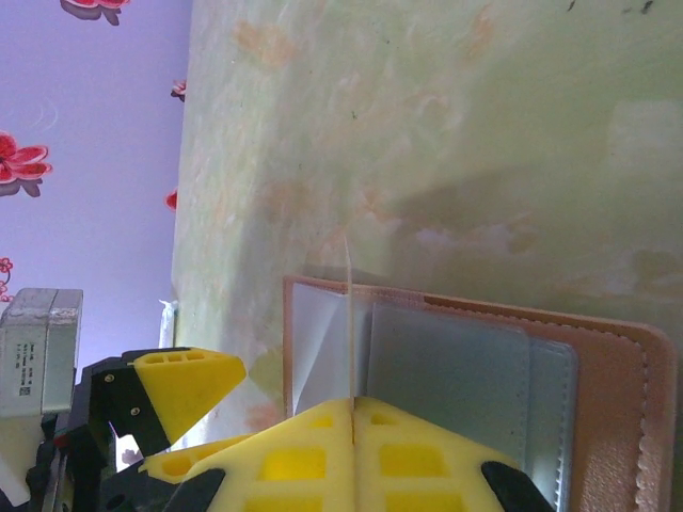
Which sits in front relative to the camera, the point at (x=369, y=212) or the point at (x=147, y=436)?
The point at (x=369, y=212).
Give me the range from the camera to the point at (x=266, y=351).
Approx. 239 millimeters.
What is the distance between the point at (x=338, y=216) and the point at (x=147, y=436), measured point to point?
Approx. 177 millimeters.
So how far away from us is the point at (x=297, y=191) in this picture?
Approx. 215 millimeters.
